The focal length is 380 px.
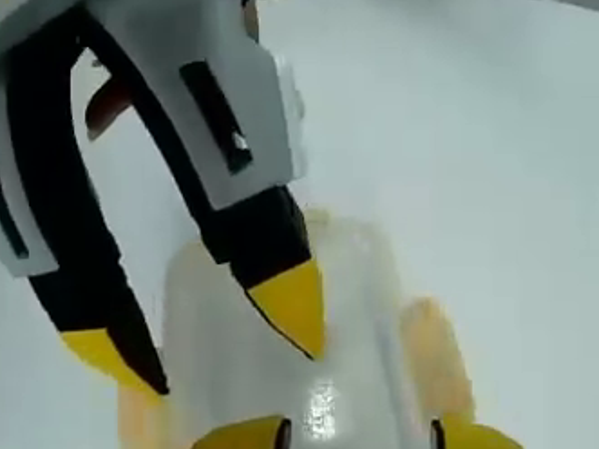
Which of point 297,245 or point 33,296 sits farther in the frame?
point 33,296

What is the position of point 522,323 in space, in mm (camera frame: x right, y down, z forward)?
(142, 64, 209)

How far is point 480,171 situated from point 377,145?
0.289 ft

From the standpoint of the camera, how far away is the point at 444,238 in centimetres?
25.2

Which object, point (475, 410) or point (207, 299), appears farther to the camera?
point (207, 299)

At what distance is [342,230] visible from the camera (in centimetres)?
26.4

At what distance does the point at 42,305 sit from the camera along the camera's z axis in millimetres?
98

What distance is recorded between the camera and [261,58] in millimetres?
74

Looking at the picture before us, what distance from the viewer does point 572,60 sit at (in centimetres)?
38.8

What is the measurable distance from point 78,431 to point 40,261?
7.21 inches

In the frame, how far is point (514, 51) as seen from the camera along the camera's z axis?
39.5 cm

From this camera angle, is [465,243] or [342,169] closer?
[465,243]

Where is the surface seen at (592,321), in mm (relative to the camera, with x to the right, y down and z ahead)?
(200, 67, 200)

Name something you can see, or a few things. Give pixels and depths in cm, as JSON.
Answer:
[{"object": "container", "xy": [295, 388], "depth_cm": 20.6}]

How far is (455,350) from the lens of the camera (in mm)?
207

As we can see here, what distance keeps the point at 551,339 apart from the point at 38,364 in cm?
36.4

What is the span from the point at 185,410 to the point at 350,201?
182mm

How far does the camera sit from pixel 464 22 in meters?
0.44
